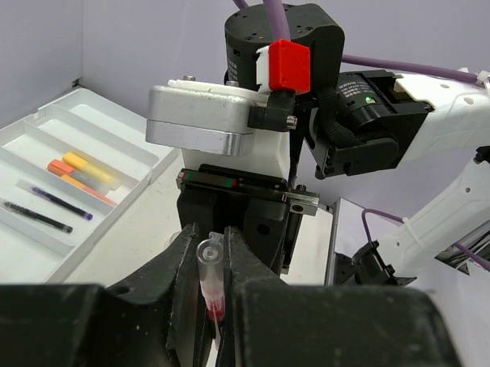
<question>Would the gripper have to move left or right to meet the white divided tray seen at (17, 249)?</question>
<answer>Left, no doubt.</answer>
<question>How far is it, along the gripper's heading, from the fingertips to the white divided tray?</question>
<answer>Looks like 153 mm.</answer>
